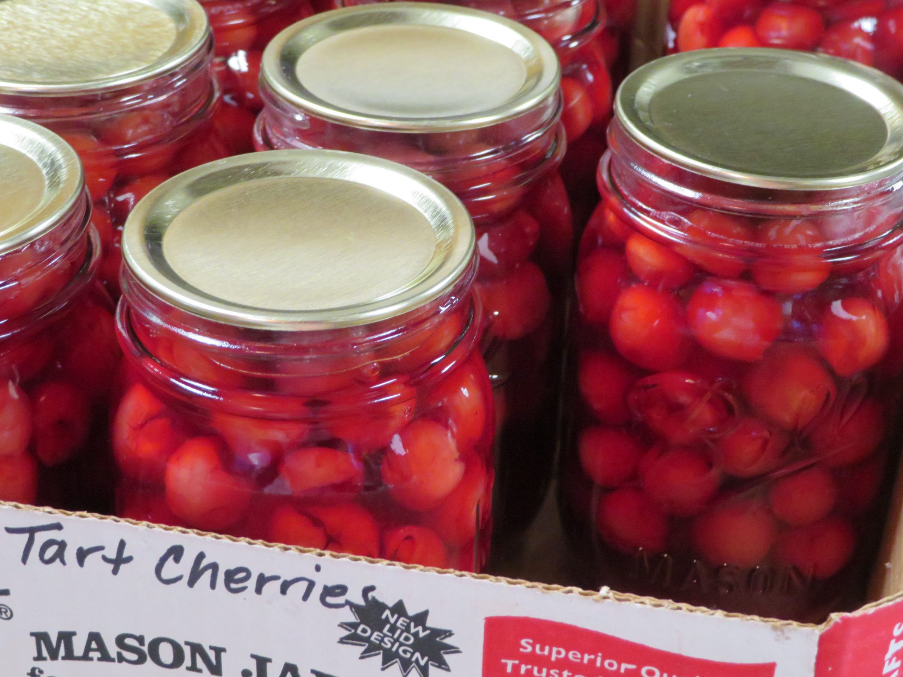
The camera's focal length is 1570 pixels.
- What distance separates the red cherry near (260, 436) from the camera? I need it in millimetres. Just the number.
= 299
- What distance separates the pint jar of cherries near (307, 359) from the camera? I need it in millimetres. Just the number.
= 290
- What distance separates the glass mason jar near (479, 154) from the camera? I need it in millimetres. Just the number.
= 342
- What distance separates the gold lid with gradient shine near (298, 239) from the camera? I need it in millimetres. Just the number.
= 314
